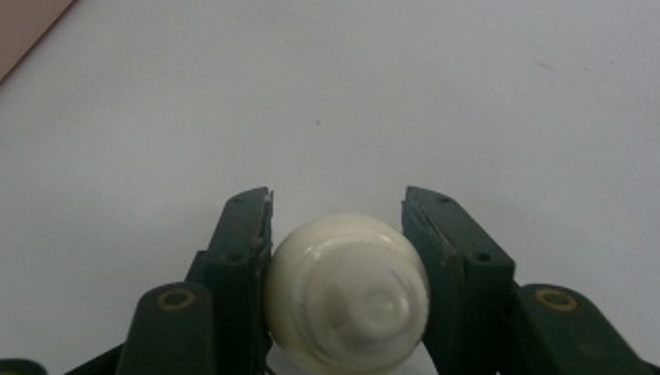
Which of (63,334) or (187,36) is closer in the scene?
(63,334)

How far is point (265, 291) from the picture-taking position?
0.081 meters

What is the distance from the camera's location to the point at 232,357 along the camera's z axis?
0.073 metres

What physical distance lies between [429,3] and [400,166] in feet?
0.190

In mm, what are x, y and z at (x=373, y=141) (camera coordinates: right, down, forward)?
(13, -14, 142)

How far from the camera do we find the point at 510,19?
0.506ft

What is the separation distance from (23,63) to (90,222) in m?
0.059

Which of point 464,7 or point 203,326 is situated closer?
point 203,326

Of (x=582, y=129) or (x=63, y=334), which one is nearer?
(x=63, y=334)

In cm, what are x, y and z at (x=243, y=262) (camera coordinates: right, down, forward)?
(-1.4, 1.2, 7.3)

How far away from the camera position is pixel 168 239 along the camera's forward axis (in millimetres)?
131

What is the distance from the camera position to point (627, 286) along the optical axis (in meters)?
0.136

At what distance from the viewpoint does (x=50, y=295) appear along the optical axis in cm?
12.6

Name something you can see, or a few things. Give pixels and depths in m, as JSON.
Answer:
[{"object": "pale table cover", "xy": [503, 75], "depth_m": 0.149}]

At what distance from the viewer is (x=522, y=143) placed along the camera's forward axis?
0.144 m

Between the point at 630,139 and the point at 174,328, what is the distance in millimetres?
148

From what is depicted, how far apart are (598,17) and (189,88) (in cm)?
13.7

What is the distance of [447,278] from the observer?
0.261 feet
